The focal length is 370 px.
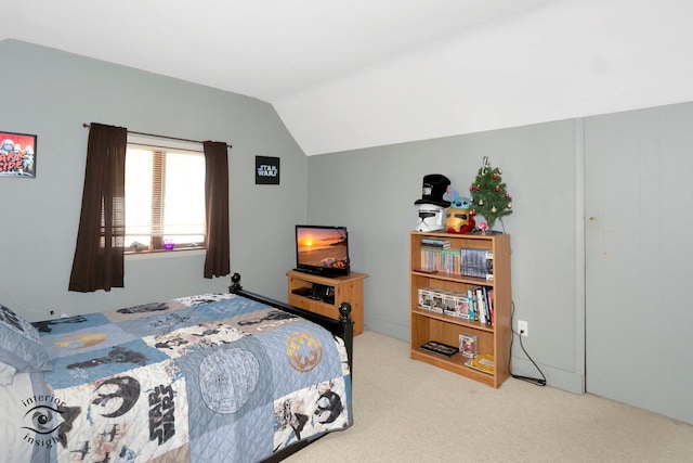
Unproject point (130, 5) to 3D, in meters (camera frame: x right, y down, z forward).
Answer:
(-1.40, -1.46, 2.39)

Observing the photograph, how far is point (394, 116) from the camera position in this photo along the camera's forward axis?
3.81m

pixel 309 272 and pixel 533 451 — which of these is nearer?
pixel 533 451

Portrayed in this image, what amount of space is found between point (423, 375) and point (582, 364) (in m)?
1.21

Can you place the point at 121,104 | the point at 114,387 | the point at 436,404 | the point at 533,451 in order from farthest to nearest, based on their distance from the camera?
the point at 121,104 → the point at 436,404 → the point at 533,451 → the point at 114,387

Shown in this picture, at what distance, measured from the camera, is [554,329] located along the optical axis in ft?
9.75

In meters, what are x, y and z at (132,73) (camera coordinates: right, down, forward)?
(-2.03, -1.50, 3.49)

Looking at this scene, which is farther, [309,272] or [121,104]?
[309,272]

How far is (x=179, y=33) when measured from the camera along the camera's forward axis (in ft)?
9.05

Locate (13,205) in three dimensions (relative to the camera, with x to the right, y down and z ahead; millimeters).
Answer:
(-2659, -208, 2943)

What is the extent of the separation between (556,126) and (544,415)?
2.15 metres

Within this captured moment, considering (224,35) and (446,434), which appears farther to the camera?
(224,35)

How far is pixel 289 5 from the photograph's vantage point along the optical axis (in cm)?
236

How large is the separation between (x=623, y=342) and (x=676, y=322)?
35 centimetres

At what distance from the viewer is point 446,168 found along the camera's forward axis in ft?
11.9

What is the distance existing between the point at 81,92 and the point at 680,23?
4.37 meters

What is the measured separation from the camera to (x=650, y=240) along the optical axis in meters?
2.55

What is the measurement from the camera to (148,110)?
361cm

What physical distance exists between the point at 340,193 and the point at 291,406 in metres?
3.01

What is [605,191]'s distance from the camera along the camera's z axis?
2.73 metres

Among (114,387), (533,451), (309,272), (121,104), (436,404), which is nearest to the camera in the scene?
(114,387)

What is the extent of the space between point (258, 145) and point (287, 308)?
246 centimetres

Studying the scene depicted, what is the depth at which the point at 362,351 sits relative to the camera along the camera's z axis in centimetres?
370
